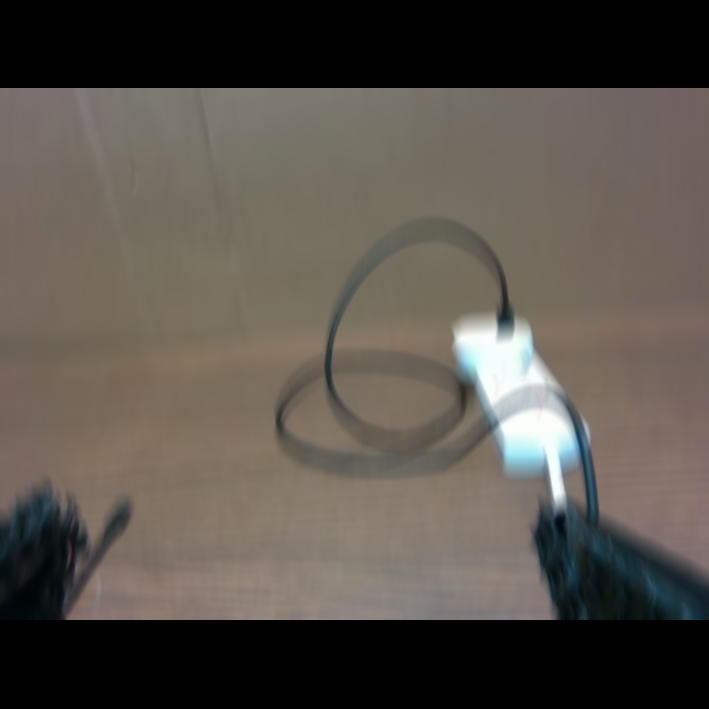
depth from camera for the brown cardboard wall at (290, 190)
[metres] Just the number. 0.566
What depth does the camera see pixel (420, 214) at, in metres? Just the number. 0.576
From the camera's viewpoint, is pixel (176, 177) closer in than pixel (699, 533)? no
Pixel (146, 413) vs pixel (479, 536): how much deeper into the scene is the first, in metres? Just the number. 0.170
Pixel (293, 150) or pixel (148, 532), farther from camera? pixel (293, 150)
